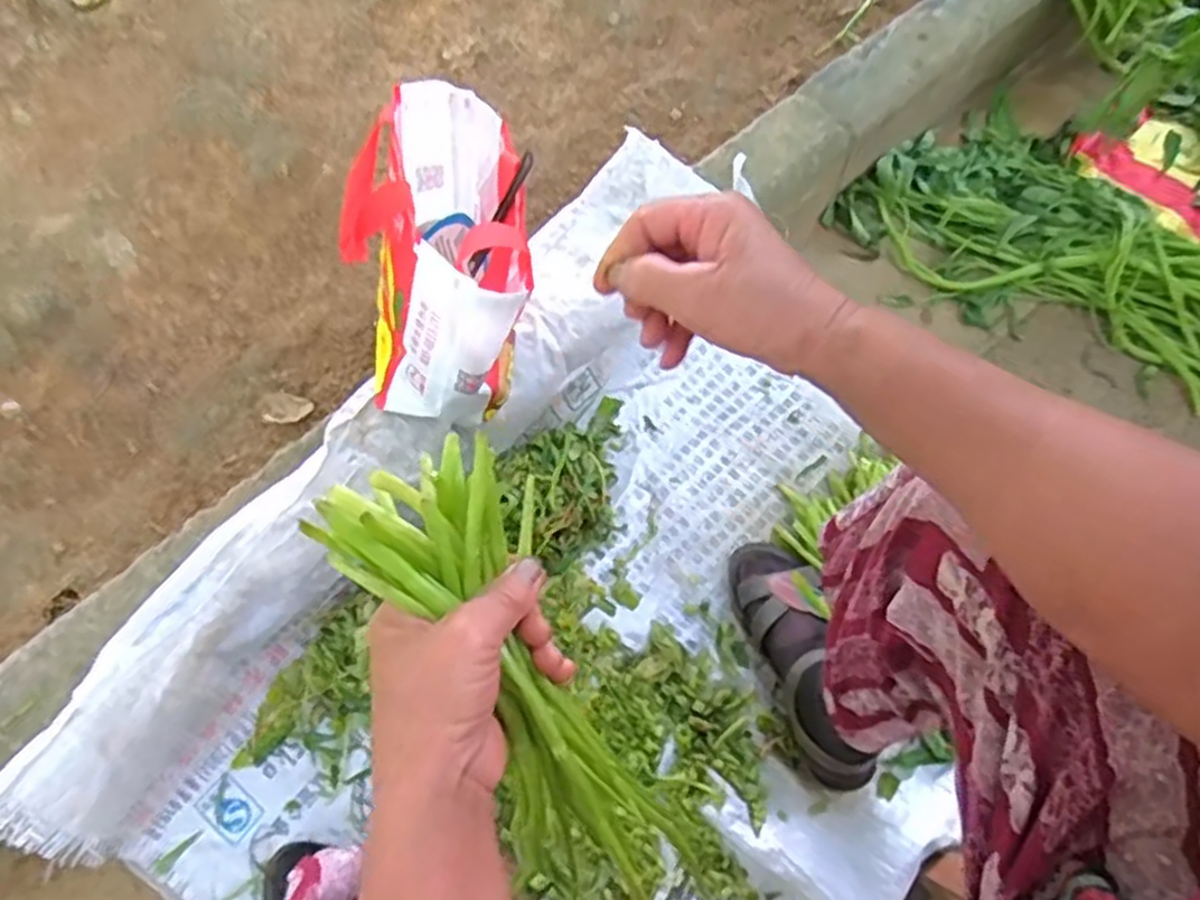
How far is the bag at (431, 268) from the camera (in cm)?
71.1
